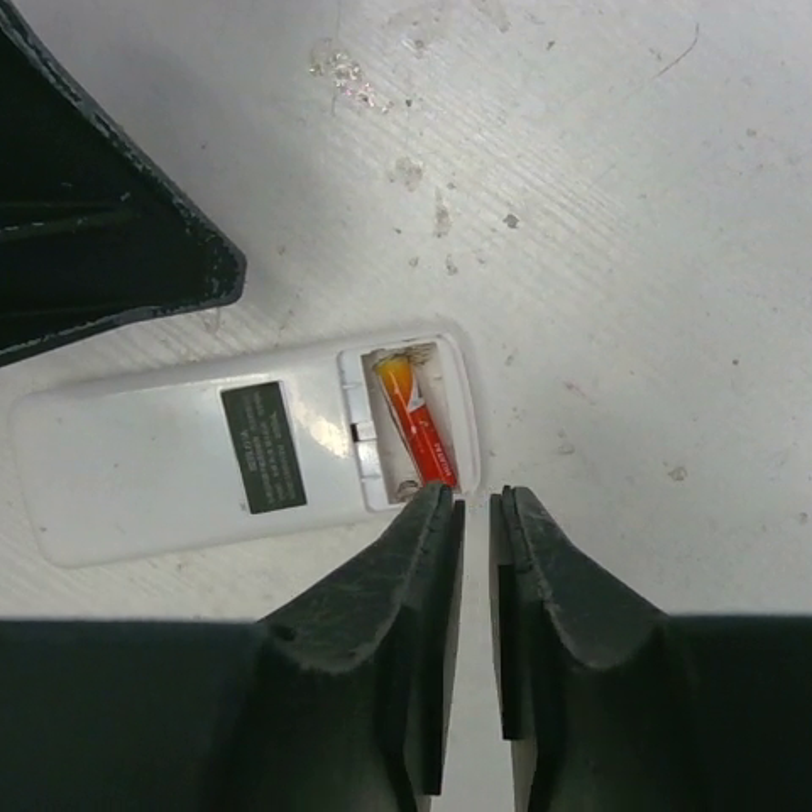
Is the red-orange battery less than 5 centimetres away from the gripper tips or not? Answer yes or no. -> No.
